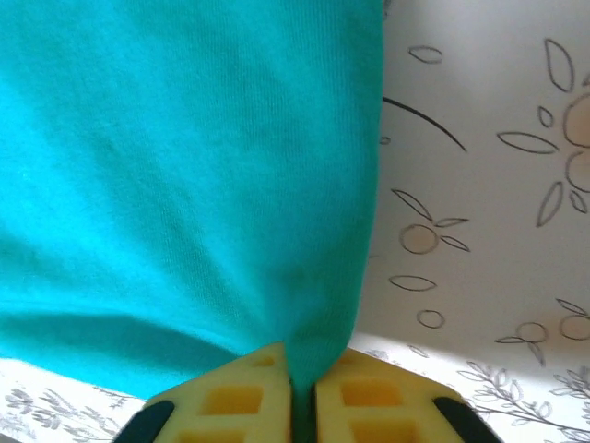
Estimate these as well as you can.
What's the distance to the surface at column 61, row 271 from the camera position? 11.5 cm
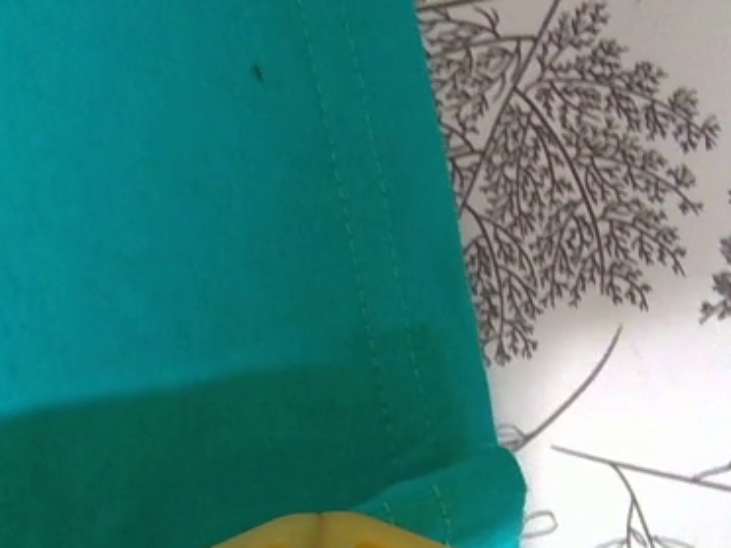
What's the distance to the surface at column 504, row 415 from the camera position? 12.7 cm
